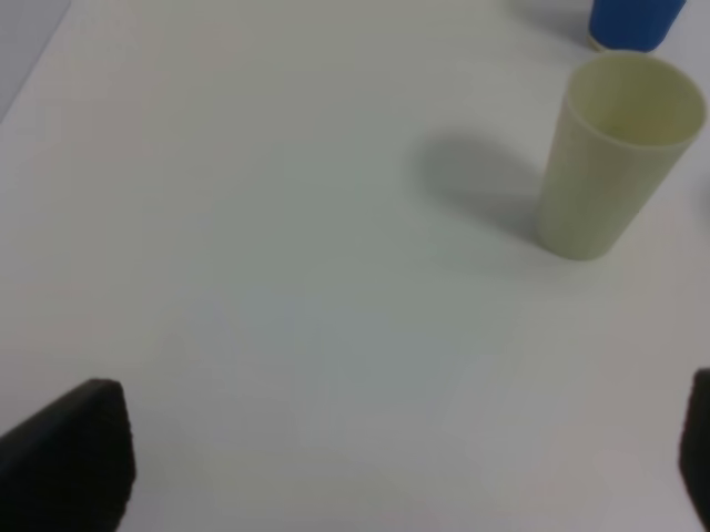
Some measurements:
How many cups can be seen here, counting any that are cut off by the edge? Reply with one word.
Two

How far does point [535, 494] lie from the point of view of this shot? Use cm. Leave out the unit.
32.5

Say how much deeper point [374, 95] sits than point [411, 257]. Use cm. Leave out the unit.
9.2

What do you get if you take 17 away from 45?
Twenty-eight

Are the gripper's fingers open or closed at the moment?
Wide open

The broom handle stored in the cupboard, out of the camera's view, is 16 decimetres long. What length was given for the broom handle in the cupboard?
The broom handle is 16 decimetres long.

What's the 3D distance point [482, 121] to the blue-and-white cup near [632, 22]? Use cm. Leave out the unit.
12.9

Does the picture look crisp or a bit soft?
A bit soft and blurry

